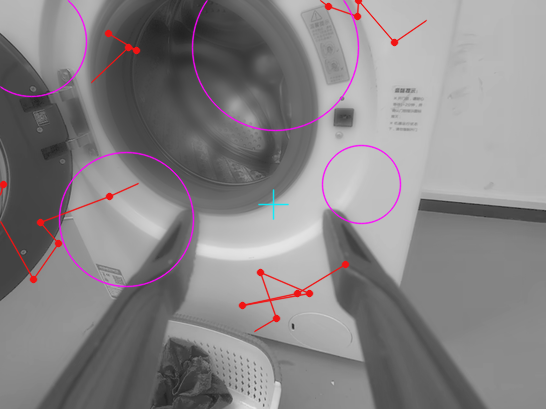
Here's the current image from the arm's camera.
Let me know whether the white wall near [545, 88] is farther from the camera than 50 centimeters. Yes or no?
Yes
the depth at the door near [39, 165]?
Roughly 44.5 centimeters.
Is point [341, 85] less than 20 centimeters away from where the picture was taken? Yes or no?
No
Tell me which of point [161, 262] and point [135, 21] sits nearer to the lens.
Point [161, 262] is closest.
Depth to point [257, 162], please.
84.7 centimeters, roughly.
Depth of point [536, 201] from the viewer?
It's about 92.4 centimeters away.
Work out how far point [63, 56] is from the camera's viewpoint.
It's roughly 44.3 centimeters from the lens.
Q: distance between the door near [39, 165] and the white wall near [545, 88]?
roughly 109.2 centimeters
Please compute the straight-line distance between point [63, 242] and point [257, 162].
Around 70.4 centimeters, point to point.
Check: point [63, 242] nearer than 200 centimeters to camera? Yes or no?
Yes
